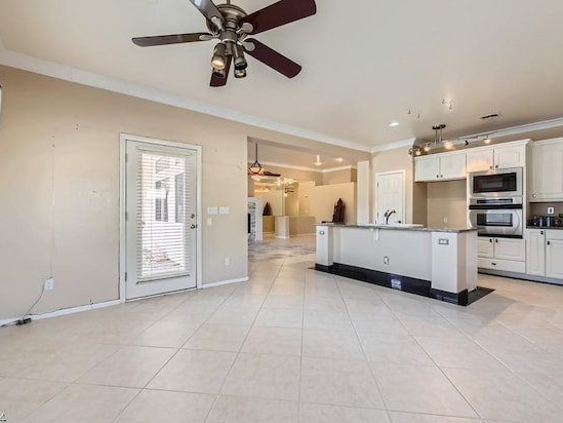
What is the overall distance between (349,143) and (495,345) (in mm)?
4710

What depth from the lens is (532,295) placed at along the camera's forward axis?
3.82 m

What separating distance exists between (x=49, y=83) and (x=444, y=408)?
4.57 m

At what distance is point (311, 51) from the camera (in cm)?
276

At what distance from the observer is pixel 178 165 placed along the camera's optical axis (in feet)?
12.7

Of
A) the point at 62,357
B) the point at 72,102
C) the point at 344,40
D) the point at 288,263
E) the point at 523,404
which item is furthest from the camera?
the point at 288,263

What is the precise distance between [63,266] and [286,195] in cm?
1162

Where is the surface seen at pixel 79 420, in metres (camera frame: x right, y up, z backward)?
(-1.12, -1.16, -1.49)

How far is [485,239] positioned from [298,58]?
4.65m

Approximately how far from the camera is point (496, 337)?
2.53 m

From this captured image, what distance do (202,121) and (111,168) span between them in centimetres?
144

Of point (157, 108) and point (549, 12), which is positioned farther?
point (157, 108)

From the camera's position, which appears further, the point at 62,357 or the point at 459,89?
the point at 459,89

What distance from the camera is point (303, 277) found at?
4.80 meters

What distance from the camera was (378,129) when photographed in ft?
17.5

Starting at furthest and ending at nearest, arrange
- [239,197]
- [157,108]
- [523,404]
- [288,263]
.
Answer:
[288,263]
[239,197]
[157,108]
[523,404]

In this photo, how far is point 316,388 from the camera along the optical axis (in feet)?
5.86

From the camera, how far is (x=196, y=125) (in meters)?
4.01

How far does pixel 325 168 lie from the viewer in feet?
35.9

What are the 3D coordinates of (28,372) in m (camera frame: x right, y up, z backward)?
(-1.83, -1.16, -1.93)

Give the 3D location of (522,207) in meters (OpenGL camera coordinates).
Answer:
(4.03, 0.06, -4.64)

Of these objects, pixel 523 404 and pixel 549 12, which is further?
pixel 549 12

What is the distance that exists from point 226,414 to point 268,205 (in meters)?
12.6
